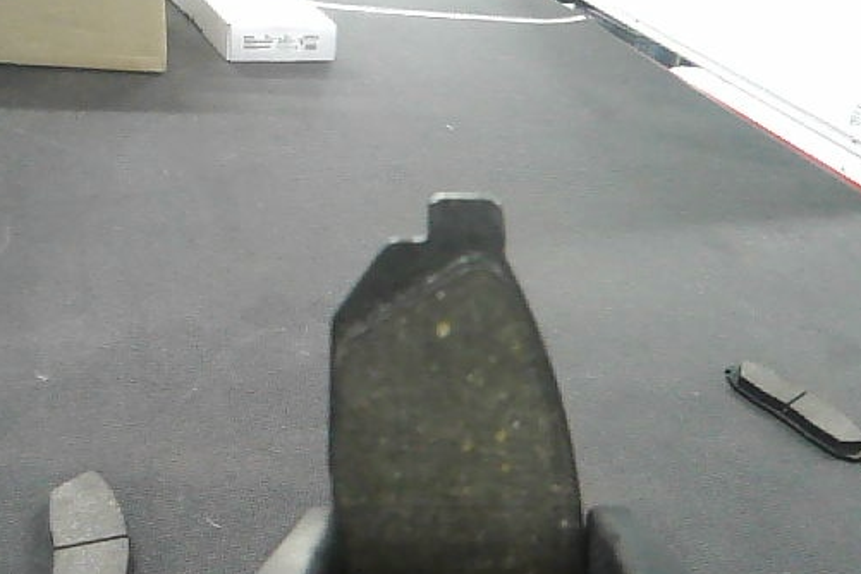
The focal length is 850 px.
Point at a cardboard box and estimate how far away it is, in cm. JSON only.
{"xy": [256, 19], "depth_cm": 103.5}
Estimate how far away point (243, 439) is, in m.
0.50
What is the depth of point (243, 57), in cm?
103.2
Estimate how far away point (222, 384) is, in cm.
53.4
